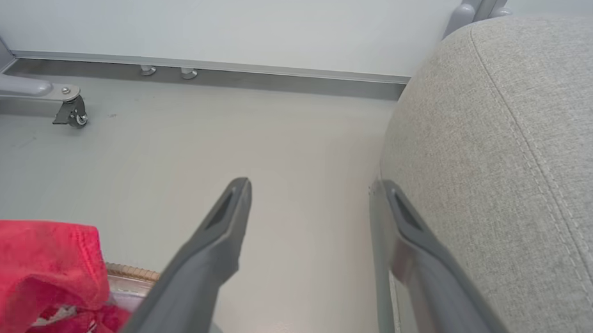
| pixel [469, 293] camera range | 6.6 cm |
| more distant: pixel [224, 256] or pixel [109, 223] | Pixel [109, 223] |
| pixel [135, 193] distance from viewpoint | 56.1 cm |
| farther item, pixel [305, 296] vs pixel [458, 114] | Pixel [305, 296] |
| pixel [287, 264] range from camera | 48.9 cm |
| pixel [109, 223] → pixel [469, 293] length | 58.2 cm |
